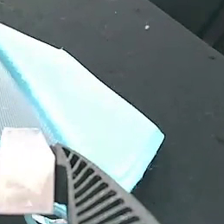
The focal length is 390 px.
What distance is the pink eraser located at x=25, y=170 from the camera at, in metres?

0.119 metres

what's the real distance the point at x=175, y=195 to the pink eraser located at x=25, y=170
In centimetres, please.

22.3 centimetres

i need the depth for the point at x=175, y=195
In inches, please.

12.8 inches

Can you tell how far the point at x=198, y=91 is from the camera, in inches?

16.4 inches

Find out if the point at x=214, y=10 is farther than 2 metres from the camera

No

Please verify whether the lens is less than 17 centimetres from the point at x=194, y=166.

No

